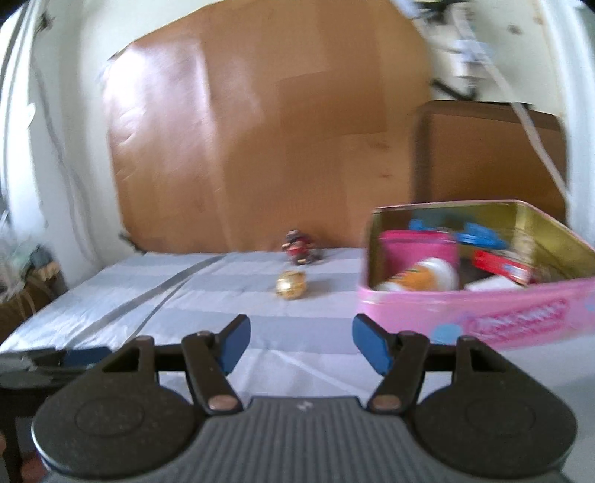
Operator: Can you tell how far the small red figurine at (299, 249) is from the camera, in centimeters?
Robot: 47.5 centimeters.
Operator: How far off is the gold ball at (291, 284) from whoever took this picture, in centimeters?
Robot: 34.9 centimeters.
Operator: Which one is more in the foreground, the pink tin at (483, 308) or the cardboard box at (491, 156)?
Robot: The pink tin.
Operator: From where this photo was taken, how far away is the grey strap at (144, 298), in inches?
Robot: 16.3 inches.
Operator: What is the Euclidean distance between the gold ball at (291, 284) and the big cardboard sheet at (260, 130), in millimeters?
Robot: 290 millimeters.
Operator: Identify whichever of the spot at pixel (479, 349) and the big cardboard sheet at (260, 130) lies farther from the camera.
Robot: The big cardboard sheet at (260, 130).
